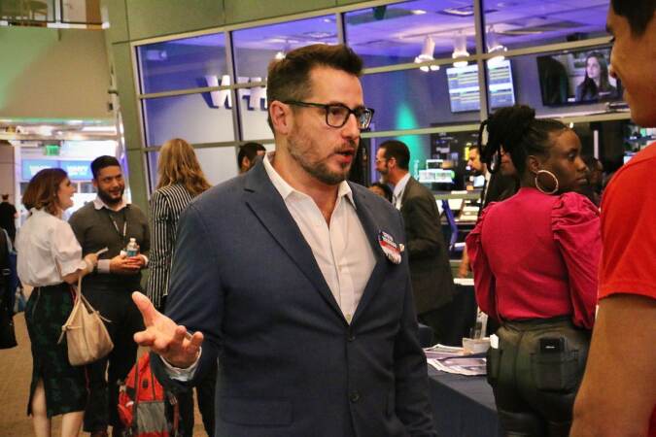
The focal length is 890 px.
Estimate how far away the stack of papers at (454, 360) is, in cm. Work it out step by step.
Edges: (425, 356), (485, 365)
Physical span ≈ 27.1 cm
Span in the image = √((485 - 425)² + (365 - 356)²) = 61 px
Distance = focal length × physical span / span in the image = 890 × 27.1 / 61 = 395.4 cm
